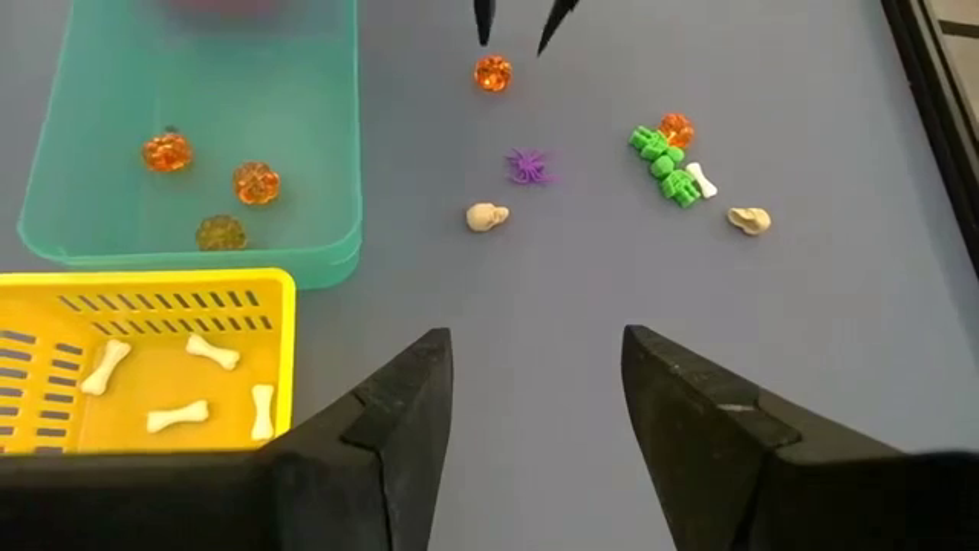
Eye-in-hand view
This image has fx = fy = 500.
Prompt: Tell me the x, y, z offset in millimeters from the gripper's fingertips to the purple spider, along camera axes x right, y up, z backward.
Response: (15, 82, -191)

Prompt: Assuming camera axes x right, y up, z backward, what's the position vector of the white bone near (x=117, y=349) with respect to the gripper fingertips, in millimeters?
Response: (-182, -15, -120)

